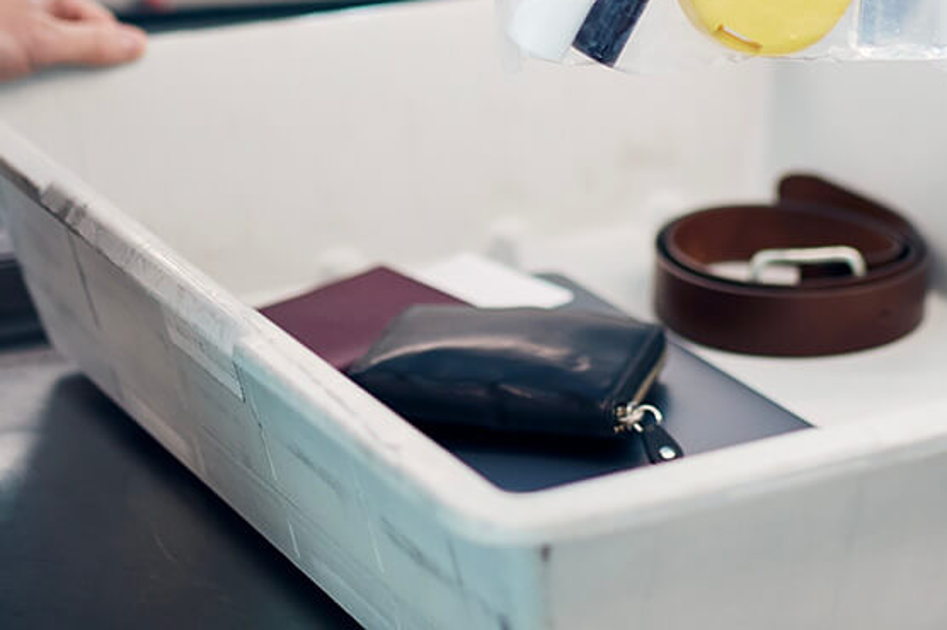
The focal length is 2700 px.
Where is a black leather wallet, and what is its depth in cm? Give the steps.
Position in the image: (522, 373)
Edges: (361, 356), (653, 382)
Apparent span = sqrt((653 - 361)**2 + (382 - 356)**2) = 293 px
True span ~ 12.0 cm
Distance = focal length * true span / apparent span = 2700 * 12.0 / 293 = 110.6 cm
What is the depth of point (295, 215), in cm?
140.0
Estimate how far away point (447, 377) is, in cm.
109.6
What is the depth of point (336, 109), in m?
1.408
